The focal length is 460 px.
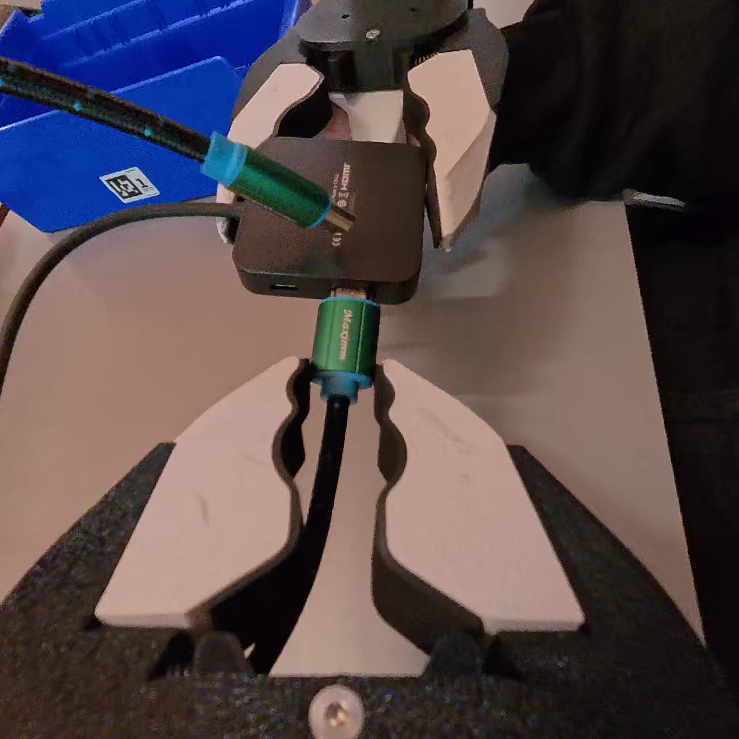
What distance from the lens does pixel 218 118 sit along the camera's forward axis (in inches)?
13.23

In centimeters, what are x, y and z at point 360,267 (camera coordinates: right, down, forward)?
(-0.4, -3.1, 14.4)

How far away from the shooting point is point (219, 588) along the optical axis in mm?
62

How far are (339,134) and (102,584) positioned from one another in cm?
22.8

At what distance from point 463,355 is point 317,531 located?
0.17 meters

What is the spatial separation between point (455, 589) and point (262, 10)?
0.55 metres

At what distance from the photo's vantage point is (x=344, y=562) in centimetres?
22.8

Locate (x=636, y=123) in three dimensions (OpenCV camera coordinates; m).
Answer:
(0.147, -0.135, 0.277)

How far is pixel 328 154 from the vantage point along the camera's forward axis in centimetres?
16.7

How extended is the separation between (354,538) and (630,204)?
275 millimetres

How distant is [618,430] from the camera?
0.23 meters

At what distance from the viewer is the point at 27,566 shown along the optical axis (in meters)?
0.27

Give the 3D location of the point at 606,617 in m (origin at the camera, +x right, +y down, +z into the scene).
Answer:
(0.032, 0.034, 0.062)

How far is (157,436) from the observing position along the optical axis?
11.65 inches

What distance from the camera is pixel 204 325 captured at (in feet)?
1.10

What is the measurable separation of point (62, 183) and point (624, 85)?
1.379ft

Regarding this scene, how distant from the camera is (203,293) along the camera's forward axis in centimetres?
35.2

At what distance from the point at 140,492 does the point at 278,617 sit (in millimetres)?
33
